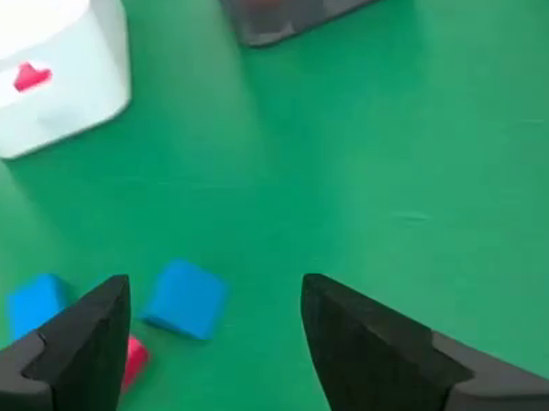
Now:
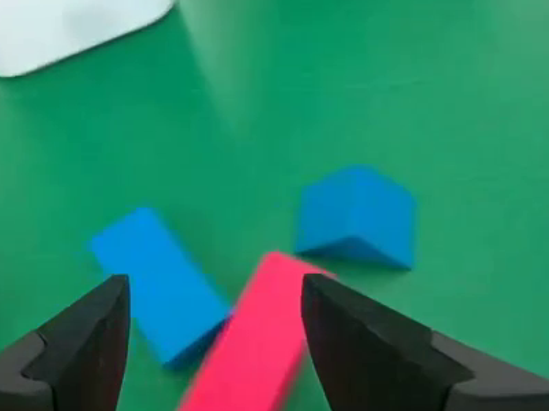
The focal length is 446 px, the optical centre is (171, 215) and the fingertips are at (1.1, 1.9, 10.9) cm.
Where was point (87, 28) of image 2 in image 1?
[56, 125]
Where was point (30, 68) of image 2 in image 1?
[19, 152]
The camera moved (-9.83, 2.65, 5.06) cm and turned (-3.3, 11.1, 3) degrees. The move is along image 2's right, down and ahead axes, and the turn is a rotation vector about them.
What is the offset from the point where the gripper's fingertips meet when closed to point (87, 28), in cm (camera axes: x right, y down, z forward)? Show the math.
Match in image 1: (56, 125)
Lens distortion: small
Without the rotation = (56, 125) rotated by (3.3, -11.1, -3) degrees = (-51, 99)
Parallax in x = -51 − 87 = -138 px
Pixels from centre = -51 − 171 = -222 px
Depth = (focal length × move right − pixels from centre × move ahead) ÷ parallax = (446 × (-9.83) − (-222) × 5.06) ÷ (-138) = (-4384.18 − (-1123.32)) ÷ (-138) = -3260.86 ÷ (-138) = 23.6 cm
Right of the camera = (x − centre x) × depth ÷ focal length = (87 − 171) × 23.6 ÷ 446 = -4.4 cm
Down from the camera = (y − centre y) × depth ÷ focal length = (28 − 215) × 23.6 ÷ 446 = -9.9 cm
From the fingertips = (right, down, depth) − fingertips = (-4.4, -9.9, 23.6) − (1.1, 1.9, 10.9) = (-5.5, -11.8, 12.7) cm
Is that point where the fingertips would close? no
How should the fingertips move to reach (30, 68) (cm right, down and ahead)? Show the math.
Match in image 1: (19, 152)
Lens distortion: small
Without the rotation = (19, 152) rotated by (3.3, -11.1, -3) degrees = (-92, 130)
Parallax in x = -92 − 30 = -122 px
Pixels from centre = -92 − 171 = -263 px
Depth = (focal length × move right − pixels from centre × move ahead) ÷ parallax = (446 × (-9.83) − (-263) × 5.06) ÷ (-122) = (-4384.18 − (-1330.78)) ÷ (-122) = -3053.4 ÷ (-122) = 25.0 cm
Right of the camera = (x − centre x) × depth ÷ focal length = (30 − 171) × 25.0 ÷ 446 = -7.9 cm
Down from the camera = (y − centre y) × depth ÷ focal length = (68 − 215) × 25.0 ÷ 446 = -8.2 cm
From the fingertips = (right, down, depth) − fingertips = (-7.9, -8.2, 25.0) − (1.1, 1.9, 10.9) = (-9.0, -10.1, 14.1) cm
Is that point where the fingertips would close? no
